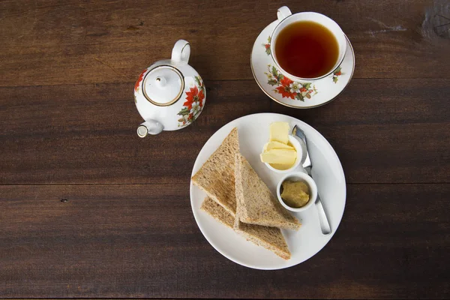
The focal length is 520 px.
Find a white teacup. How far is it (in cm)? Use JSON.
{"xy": [310, 17], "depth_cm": 71.8}
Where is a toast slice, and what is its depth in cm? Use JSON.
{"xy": [250, 230], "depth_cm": 74.4}
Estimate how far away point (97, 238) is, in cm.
81.6
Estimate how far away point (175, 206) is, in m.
0.810
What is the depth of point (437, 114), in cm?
80.3
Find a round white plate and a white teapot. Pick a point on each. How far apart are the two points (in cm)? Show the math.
Round white plate: at (307, 218), depth: about 76.6 cm
White teapot: at (169, 93), depth: about 70.3 cm
Offset across the image: about 26.2 cm
Depth offset = 76.6 - 70.3 = 6.3 cm
Distance = sqrt(offset across the image^2 + depth offset^2) = sqrt(26.2^2 + 6.3^2) = 26.9 cm
